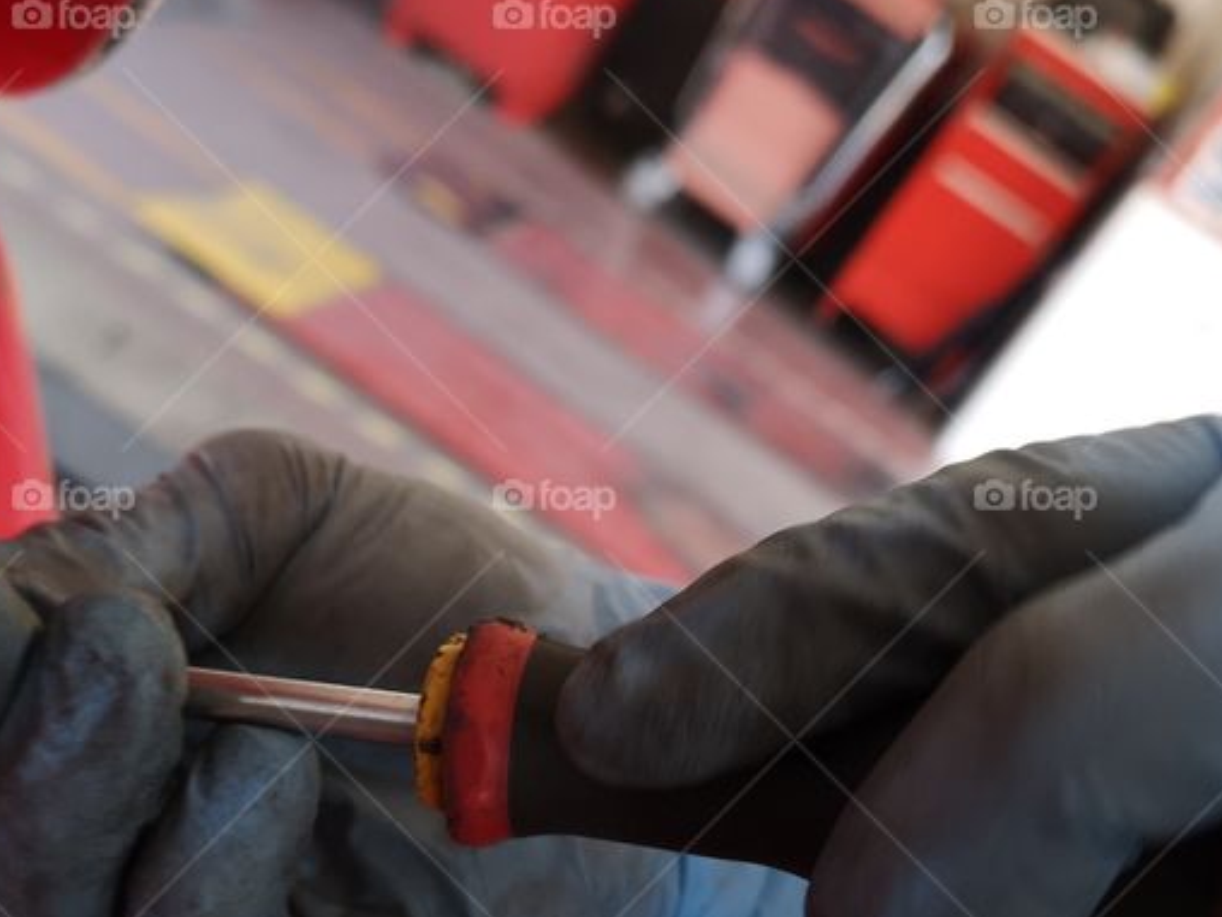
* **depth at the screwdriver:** 26.0 centimeters
